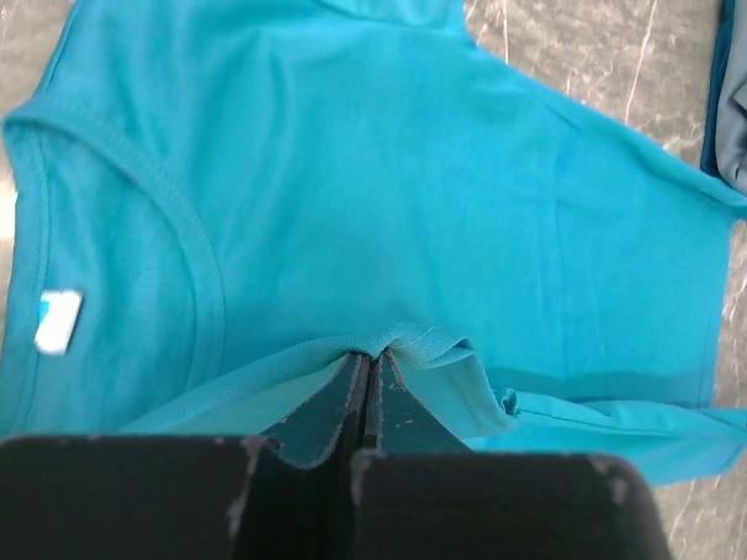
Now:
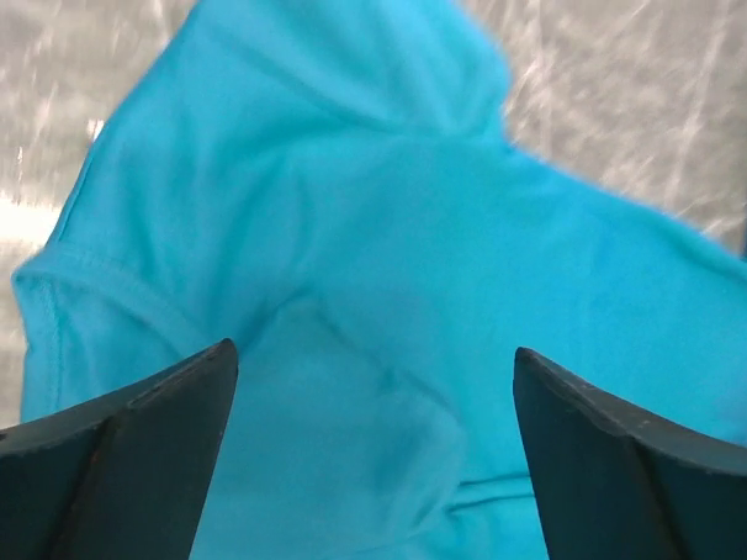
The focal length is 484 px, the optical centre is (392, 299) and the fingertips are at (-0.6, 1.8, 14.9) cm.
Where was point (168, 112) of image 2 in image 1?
out of view
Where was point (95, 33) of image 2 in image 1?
out of view
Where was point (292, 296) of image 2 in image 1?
[271, 169]
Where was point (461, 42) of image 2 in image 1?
out of view
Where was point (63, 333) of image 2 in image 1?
[51, 183]
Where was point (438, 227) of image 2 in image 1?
[406, 114]
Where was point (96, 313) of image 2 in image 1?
[83, 166]
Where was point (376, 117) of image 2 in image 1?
[344, 2]
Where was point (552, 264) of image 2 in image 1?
[518, 162]
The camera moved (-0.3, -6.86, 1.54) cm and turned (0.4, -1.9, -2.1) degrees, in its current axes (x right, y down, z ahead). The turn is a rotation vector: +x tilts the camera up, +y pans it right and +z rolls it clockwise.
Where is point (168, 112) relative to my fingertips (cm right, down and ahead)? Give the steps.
Match in image 1: out of view, so can't triangulate
Estimated depth ≈ 21.0 cm
Right of the camera = (x − centre x) × depth / focal length = (168 − 392) × 21.0 / 484 = -9.7 cm
Down from the camera = (y − centre y) × depth / focal length = (112 − 299) × 21.0 / 484 = -8.1 cm
From the fingertips = (right, down, depth) − fingertips = (-9.7, -8.1, 21.0) − (-0.6, 1.8, 14.9) = (-9.1, -9.9, 6.1) cm
Between the fingers? no
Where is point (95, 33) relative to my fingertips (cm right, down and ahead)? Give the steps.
Match in image 1: out of view, so can't triangulate
Estimated depth ≈ 19.9 cm
Right of the camera ≈ -12.4 cm
Down from the camera ≈ -11.1 cm
From the fingertips = (right, down, depth) − fingertips = (-12.4, -11.1, 19.9) − (-0.6, 1.8, 14.9) = (-11.8, -12.9, 5.0) cm
Between the fingers? no
